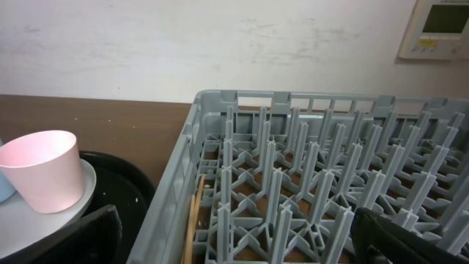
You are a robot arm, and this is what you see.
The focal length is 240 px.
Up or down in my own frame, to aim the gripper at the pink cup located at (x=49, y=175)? Down
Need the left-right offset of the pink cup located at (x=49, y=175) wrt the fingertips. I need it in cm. Left by 20.5 cm
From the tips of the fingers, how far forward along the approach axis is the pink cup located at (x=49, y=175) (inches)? About 5.7 in
